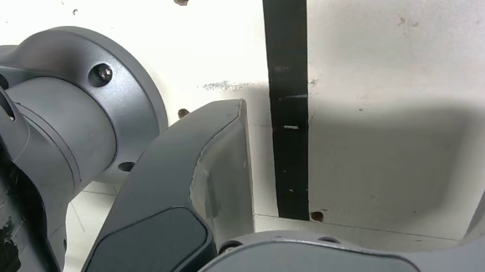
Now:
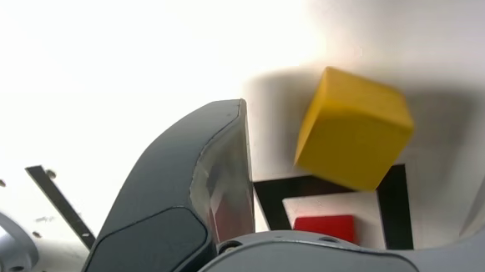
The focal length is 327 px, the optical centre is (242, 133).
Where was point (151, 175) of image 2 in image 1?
on the gripper
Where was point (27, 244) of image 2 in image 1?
[162, 128]
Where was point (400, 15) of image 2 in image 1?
out of view
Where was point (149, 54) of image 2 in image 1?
out of view
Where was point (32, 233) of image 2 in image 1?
[178, 111]
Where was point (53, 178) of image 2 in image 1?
out of view
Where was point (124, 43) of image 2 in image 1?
out of view
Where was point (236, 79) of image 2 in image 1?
out of view
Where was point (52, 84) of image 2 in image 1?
out of view
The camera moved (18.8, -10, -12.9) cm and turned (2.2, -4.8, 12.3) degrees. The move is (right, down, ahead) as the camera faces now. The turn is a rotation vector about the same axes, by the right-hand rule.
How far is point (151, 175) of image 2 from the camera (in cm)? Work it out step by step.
In image 1: it moves with the camera, so can't triangulate
Estimated depth ≈ 8.6 cm
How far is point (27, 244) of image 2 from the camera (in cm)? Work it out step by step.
In image 1: (162, 128)
Lens distortion: small
Without the rotation = (162, 128) rotated by (-2.2, 4.8, -12.3) degrees = (192, 154)
Shift in x = 192 − 27 = 165 px
Pixels from centre = 192 − 242 = -50 px
Depth = (focal length × move right − pixels from centre × move ahead) ÷ shift = (327 × 18.8 − (-50) × (-12.9)) ÷ 165 = (6147.6 − 645) ÷ 165 = 5502.6 ÷ 165 = 33.3 cm
